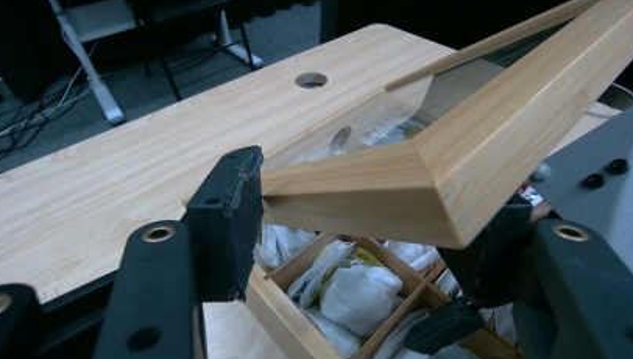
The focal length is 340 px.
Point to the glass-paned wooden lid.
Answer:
(424, 177)

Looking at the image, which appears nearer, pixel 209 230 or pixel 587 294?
pixel 587 294

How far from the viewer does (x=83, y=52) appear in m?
1.633

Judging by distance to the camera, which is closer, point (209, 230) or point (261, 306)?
point (209, 230)

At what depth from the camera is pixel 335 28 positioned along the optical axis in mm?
1134

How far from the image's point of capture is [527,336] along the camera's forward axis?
0.225ft

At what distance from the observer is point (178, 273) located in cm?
6.2

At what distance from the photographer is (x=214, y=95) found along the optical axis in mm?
499

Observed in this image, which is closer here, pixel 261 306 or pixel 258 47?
pixel 261 306

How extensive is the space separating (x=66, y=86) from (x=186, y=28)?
0.784m

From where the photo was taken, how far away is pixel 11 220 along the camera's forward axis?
0.340 m

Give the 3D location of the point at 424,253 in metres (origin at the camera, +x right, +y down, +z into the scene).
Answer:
(0.075, 0.051, 0.234)

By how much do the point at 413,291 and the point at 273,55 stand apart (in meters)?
2.036

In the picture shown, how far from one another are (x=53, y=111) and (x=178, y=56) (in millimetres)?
731

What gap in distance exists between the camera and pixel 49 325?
0.212 feet

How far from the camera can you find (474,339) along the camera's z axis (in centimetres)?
19.1

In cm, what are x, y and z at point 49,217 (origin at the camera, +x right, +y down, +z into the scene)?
(-27.1, 3.9, 34.3)

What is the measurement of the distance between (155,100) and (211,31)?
2.697ft
